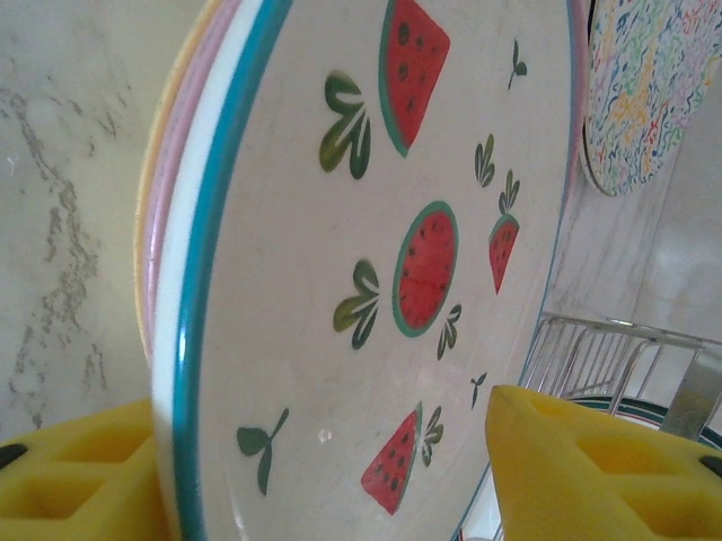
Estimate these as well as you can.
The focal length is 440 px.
How far away does the point at x=293, y=470 sit from the point where this was shot in m? No need to be exact. Tell me briefly. Answer: I'd estimate 0.10m.
Do you think the point at x=592, y=158 or the point at x=440, y=431 is closer to the camera? Tell me briefly. Answer: Pretty sure it's the point at x=440, y=431.
Is the camera closer to the point at x=17, y=105 than to the point at x=617, y=214? (yes/no) Answer: yes
Which is nearer to us in this shot, the point at x=481, y=287 or the point at x=684, y=147? Tell me briefly. Answer: The point at x=481, y=287 is closer.
